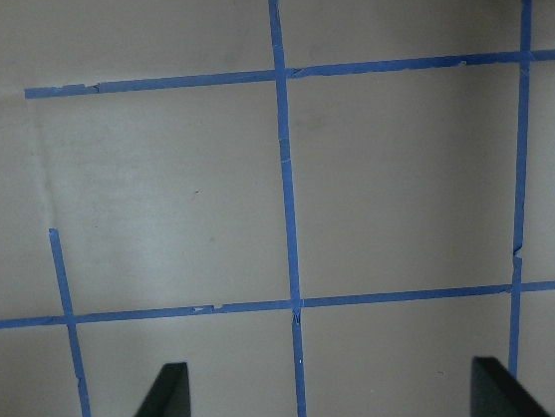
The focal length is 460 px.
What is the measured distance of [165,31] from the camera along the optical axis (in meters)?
0.441

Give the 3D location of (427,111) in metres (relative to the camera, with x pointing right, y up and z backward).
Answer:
(0.148, 0.096, -0.452)

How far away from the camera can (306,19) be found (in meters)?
0.435

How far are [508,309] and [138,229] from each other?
407mm

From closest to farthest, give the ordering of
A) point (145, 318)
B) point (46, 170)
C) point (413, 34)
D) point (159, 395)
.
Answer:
point (159, 395), point (413, 34), point (46, 170), point (145, 318)

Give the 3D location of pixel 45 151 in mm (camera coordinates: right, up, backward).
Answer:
(-232, 57, -470)

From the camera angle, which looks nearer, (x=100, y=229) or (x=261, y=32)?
(x=261, y=32)

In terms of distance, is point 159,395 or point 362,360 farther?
point 362,360

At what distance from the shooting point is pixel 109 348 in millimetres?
520

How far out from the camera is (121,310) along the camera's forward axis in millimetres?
509

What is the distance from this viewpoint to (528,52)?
436 millimetres

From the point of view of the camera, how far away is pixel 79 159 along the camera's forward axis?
1.546ft

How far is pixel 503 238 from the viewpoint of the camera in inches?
18.92

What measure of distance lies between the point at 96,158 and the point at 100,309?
0.165 m

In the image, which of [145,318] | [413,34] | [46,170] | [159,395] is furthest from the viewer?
[145,318]

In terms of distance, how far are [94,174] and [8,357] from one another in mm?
236

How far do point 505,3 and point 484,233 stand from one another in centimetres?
22.6

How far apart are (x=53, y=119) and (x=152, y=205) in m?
0.127

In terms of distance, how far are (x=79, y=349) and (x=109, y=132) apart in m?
0.244

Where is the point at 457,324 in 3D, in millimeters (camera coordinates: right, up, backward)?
(198, -128, -504)

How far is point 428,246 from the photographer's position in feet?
1.589

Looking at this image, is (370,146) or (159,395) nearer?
(159,395)

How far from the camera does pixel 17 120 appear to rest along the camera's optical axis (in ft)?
1.521
